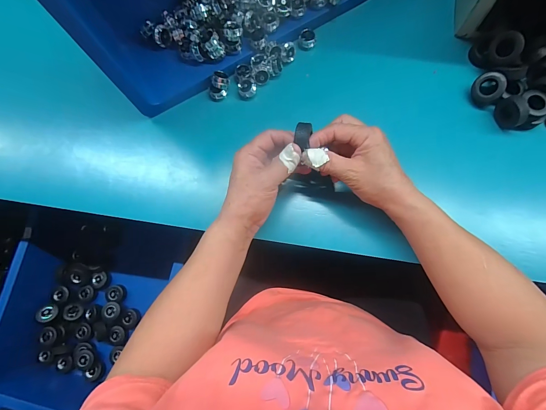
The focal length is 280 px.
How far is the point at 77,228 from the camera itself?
616 mm

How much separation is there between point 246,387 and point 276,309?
0.224 meters

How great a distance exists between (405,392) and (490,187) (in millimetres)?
298

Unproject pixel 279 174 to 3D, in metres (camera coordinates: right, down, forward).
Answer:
(0.008, -0.032, 0.305)

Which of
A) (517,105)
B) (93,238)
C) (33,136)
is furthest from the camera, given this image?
(93,238)

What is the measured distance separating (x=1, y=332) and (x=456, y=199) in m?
0.796

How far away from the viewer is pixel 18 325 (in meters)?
0.552

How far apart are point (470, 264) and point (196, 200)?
1.047ft

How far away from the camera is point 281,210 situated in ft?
1.198

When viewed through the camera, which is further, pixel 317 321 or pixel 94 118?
pixel 94 118

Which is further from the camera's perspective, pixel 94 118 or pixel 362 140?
pixel 94 118

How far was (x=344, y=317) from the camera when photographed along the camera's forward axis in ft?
1.131

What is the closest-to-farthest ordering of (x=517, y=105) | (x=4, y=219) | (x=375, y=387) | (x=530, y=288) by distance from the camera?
(x=375, y=387), (x=530, y=288), (x=517, y=105), (x=4, y=219)

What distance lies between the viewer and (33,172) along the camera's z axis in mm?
396

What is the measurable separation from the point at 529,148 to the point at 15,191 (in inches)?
27.03

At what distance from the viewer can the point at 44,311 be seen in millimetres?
573

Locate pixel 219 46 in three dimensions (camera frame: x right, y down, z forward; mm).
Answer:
(-70, -211, 393)

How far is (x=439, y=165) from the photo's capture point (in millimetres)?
374

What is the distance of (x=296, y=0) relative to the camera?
40.4 centimetres

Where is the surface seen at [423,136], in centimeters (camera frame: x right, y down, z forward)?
(21.1, -9.5, 38.7)

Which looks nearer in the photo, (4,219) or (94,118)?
(94,118)

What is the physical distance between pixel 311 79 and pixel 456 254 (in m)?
0.304

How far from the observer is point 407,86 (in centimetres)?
40.8
